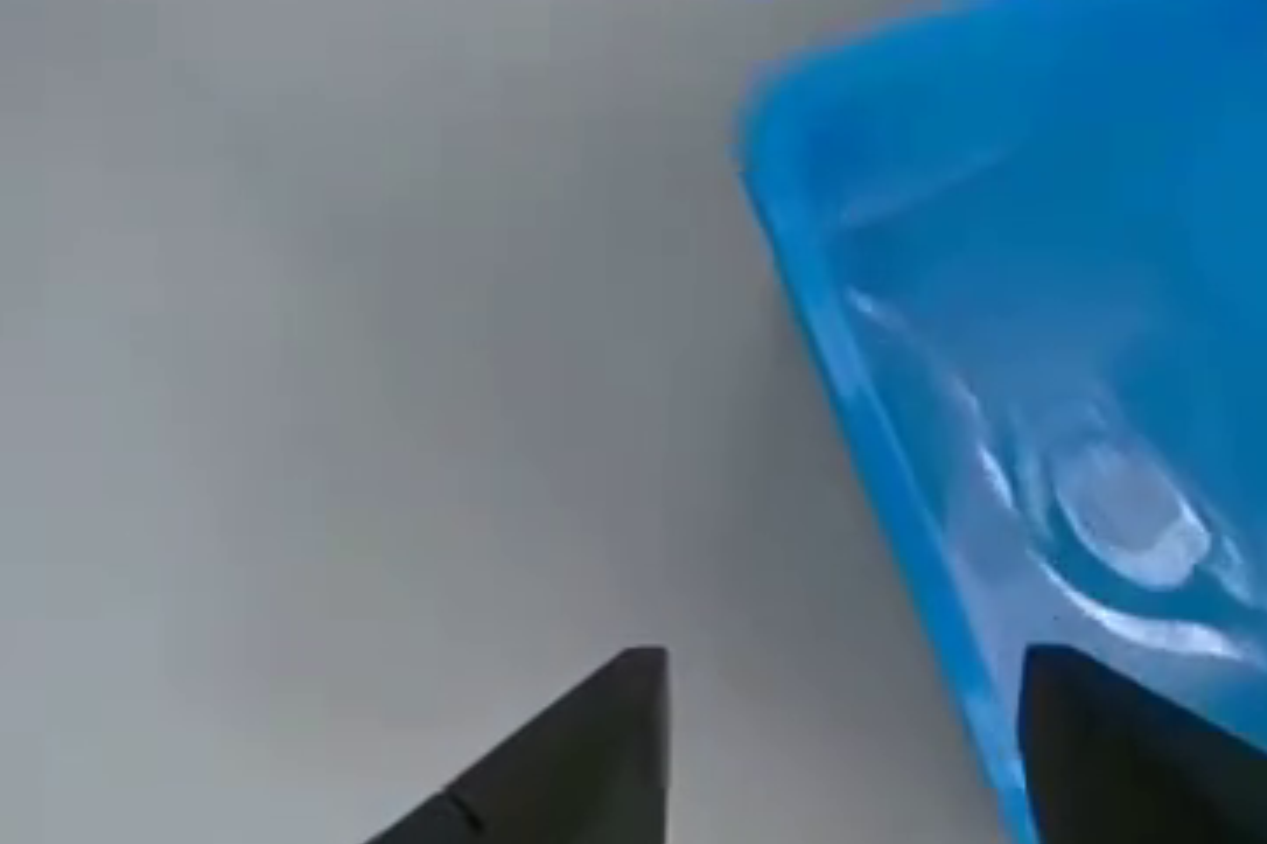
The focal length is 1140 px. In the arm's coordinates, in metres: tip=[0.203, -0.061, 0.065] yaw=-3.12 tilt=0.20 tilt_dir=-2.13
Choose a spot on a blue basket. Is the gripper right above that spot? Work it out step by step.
Blue basket: at (1258, 218)
Where the gripper would land: (783, 553)
Error right in the picture ≈ 0.077 m
Error up in the picture ≈ 0.053 m
Picture right, in the arm's axes = (cos(yaw), sin(yaw)) = (cos(-3.12), sin(-3.12)) = (-1.000, -0.022)
Picture up, in the arm's axes = (-sin(yaw), cos(yaw)) = (0.022, -1.000)
Move = error right × picture right + error up × picture up = 0.077 × (-1.000, -0.022) + 0.053 × (0.022, -1.000) = (-0.076, -0.055) m
New position = tip + move = (0.203, -0.061) + (-0.076, -0.055) = (0.127, -0.116) m
Length of the move = √((-0.076)² + (-0.055)²) = 0.094 m
Lined up (within 0.02 m)? 0.094 ≥ 0.02, so no
